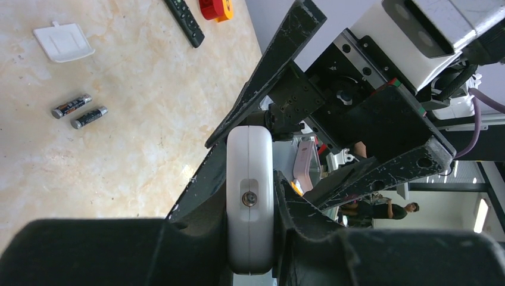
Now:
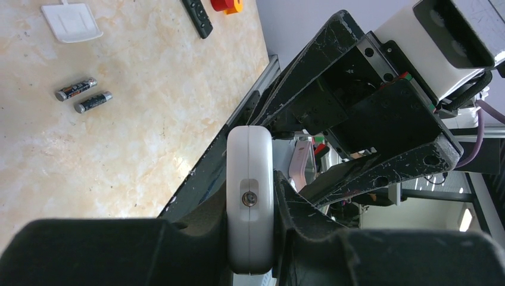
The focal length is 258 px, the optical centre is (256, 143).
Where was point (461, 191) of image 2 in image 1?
[474, 181]
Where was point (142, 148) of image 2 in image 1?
[141, 159]
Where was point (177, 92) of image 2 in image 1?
[172, 101]
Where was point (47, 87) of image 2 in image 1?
[44, 106]
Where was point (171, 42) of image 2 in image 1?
[164, 54]
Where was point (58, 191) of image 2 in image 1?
[60, 206]
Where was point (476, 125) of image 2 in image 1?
[472, 113]
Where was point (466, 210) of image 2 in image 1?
[481, 200]
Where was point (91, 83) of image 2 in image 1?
[86, 99]
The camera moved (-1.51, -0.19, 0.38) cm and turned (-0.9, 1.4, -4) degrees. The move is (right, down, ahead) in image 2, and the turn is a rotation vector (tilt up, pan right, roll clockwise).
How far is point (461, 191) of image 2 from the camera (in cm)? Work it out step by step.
In image 1: (474, 181)
Lens distortion: small
With the camera's turn undone = (474, 181) rotated by (0.9, -1.4, 4) degrees = (460, 191)
Disparity in x = 460 - 461 = -1 px, too small to triangulate
Depth by eye ≈ 438.8 cm
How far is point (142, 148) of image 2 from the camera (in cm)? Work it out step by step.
In image 1: (141, 159)
Lens distortion: small
With the camera's turn undone = (141, 159) rotated by (0.9, -1.4, 4) degrees = (133, 147)
Disparity in x = 133 - 142 = -9 px, too small to triangulate
Depth by eye ≈ 35.4 cm
